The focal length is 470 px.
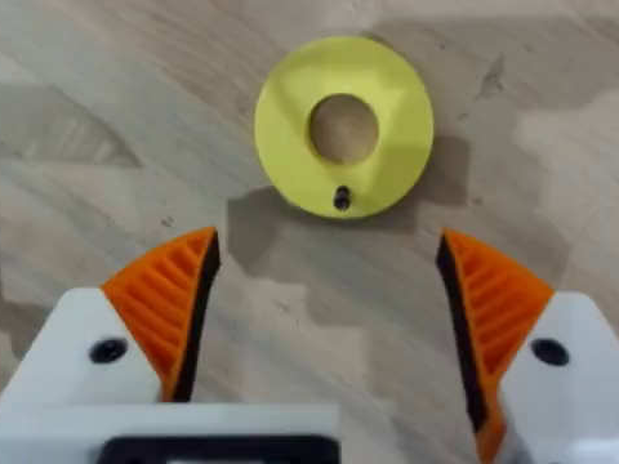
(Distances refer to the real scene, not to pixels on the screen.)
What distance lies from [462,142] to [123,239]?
0.672 ft

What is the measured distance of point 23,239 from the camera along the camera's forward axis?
30.1 cm

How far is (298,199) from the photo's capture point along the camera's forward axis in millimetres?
248

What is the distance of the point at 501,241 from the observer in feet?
0.833

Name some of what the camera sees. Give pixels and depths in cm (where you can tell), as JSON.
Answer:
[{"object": "small dark screw", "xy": [343, 199], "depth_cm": 23.6}, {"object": "yellow ring", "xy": [343, 124]}]

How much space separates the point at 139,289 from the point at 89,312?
0.017 meters

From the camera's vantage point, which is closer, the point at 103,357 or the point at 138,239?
the point at 103,357

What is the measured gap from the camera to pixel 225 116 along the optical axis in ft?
0.845

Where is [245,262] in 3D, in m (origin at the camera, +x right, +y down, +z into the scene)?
(-0.038, 0.018, 0.281)

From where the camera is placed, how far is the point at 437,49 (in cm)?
23.1

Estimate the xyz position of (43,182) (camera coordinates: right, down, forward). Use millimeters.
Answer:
(-161, -30, 287)

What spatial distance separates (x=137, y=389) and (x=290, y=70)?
17.2 centimetres

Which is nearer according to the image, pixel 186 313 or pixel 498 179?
pixel 186 313

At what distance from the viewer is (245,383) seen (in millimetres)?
307

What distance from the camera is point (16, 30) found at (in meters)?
0.262

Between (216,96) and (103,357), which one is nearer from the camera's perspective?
(103,357)

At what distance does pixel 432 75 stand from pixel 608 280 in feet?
0.475

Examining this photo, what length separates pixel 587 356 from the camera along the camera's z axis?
0.116 m
